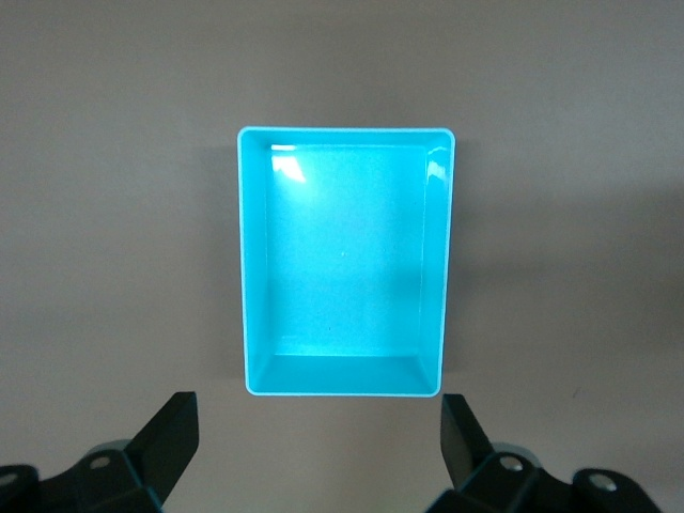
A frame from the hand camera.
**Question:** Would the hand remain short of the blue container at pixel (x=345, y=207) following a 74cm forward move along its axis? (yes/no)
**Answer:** no

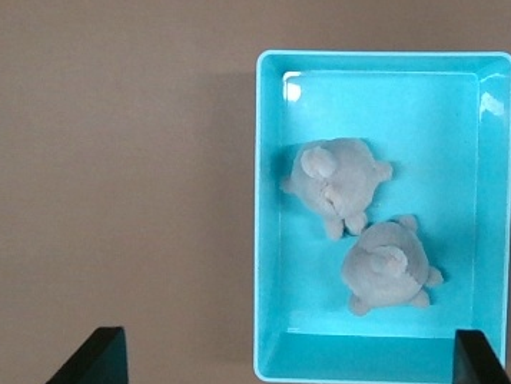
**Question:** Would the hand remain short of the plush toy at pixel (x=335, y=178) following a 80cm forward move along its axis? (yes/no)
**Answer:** no

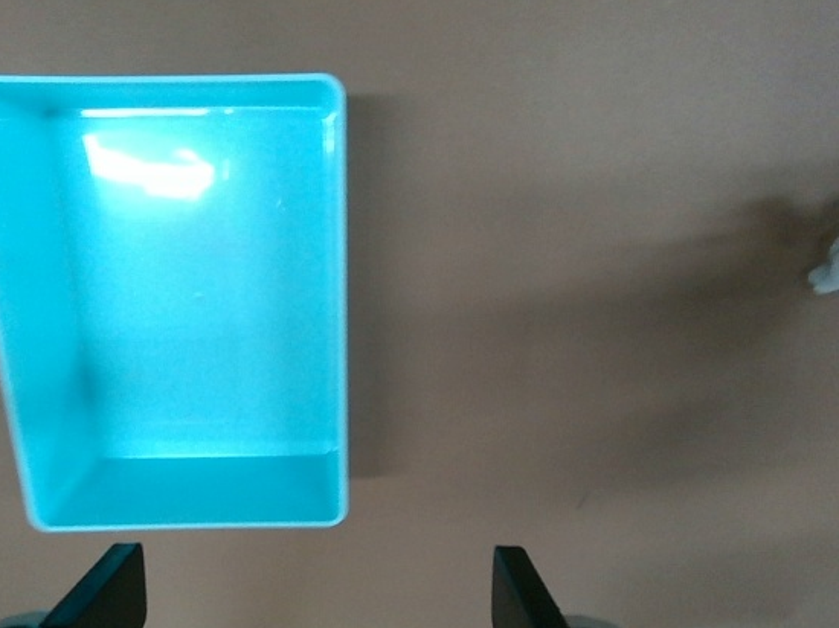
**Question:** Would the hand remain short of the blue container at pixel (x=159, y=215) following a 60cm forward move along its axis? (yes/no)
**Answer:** no

